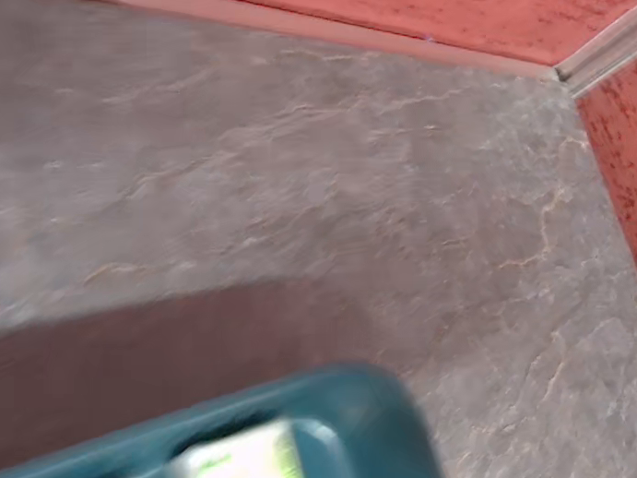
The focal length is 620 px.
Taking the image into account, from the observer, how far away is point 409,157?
0.488 meters

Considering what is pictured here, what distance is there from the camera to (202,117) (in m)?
0.399

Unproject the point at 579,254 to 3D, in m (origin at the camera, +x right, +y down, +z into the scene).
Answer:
(0.254, 0.014, 0.569)

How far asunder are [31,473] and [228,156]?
0.211 meters

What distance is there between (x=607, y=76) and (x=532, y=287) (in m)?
0.316

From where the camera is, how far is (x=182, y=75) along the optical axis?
401 millimetres

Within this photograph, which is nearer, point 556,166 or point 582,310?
point 582,310

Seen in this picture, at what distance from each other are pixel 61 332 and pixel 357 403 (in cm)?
14.9

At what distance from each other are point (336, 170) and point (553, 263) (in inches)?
9.21

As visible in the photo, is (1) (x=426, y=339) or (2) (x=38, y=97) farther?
(1) (x=426, y=339)

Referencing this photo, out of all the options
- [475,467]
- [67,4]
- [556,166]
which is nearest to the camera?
[67,4]

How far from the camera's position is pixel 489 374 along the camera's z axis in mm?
453

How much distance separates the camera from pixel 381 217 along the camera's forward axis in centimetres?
44.9

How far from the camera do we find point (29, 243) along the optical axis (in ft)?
1.059

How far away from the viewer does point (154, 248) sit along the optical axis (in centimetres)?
35.4

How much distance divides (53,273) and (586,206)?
0.495 m

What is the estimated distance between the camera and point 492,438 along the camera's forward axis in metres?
0.432

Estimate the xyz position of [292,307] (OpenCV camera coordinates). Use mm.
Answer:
(-13, 39, 386)

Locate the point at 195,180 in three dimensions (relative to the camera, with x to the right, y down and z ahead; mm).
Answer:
(-68, -33, 381)

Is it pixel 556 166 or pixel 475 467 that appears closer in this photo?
pixel 475 467

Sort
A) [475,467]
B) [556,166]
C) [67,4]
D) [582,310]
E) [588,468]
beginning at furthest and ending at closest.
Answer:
[556,166]
[582,310]
[588,468]
[475,467]
[67,4]

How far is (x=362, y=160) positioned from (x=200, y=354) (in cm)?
18.4

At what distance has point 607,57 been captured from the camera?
25.75 inches
